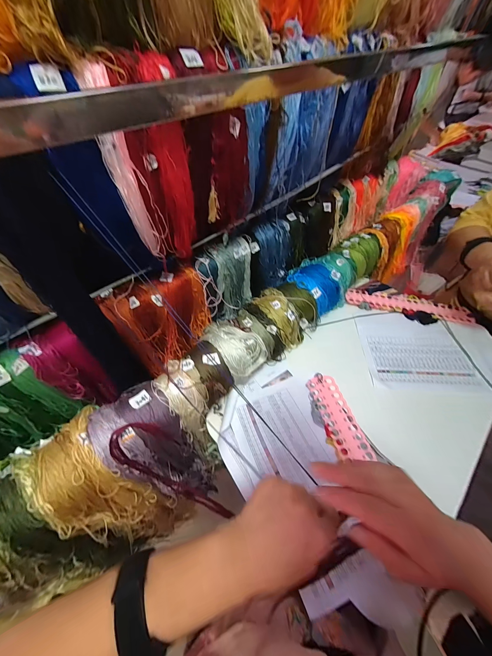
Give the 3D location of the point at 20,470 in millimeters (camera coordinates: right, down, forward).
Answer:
(-287, 181, 314)

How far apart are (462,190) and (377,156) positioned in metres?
1.288

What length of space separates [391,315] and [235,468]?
49.4cm

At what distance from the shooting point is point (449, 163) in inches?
66.20

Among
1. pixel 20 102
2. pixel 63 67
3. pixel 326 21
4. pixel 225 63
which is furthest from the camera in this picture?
pixel 326 21

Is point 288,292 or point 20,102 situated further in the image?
point 288,292

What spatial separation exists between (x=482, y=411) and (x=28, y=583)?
0.723 metres

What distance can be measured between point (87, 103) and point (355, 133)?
57.0 centimetres

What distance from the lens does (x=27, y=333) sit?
1.244ft

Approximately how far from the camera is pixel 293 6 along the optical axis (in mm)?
350

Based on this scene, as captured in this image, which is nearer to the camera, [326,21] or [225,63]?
[225,63]

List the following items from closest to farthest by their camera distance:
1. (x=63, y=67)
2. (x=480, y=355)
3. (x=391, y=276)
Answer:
(x=63, y=67)
(x=480, y=355)
(x=391, y=276)

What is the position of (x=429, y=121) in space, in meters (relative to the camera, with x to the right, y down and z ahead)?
(1.324, -1.494, 1.783)

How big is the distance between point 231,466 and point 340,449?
18.5 centimetres

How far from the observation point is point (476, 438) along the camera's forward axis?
40.2 centimetres

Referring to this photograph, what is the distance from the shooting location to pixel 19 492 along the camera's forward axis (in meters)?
0.301

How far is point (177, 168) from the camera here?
1.182 feet

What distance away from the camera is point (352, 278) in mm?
599

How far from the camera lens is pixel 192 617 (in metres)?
0.177

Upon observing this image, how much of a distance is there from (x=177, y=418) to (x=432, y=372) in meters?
0.500

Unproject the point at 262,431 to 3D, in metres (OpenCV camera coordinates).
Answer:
(0.029, 0.183, 0.434)

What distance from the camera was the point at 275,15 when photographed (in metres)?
0.356

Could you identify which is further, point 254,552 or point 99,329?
point 99,329
